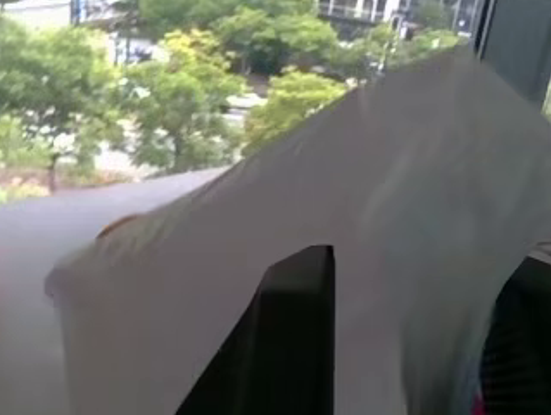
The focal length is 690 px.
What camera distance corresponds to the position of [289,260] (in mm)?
88

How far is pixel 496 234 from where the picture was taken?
86 mm

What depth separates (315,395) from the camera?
0.221 feet

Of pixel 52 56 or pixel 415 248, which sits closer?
pixel 415 248

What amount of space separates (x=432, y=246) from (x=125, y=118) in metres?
0.83

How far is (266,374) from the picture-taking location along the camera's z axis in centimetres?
6.9

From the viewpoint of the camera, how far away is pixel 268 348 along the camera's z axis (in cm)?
7.2

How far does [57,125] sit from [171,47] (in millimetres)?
173

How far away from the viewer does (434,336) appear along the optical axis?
0.274ft

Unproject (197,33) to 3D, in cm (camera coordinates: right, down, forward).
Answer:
(-9.9, -22.7, 89.6)

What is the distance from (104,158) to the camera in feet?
2.90

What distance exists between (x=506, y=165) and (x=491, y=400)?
31 mm

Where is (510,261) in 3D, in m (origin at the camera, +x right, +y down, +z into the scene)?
(0.030, 0.007, 0.085)

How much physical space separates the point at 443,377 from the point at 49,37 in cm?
79.5

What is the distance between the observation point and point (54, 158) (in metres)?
0.85

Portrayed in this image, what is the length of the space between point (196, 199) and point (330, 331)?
77mm

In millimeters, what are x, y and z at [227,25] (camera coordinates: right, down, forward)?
(-62, -244, 916)

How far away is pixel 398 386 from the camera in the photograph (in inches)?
3.29
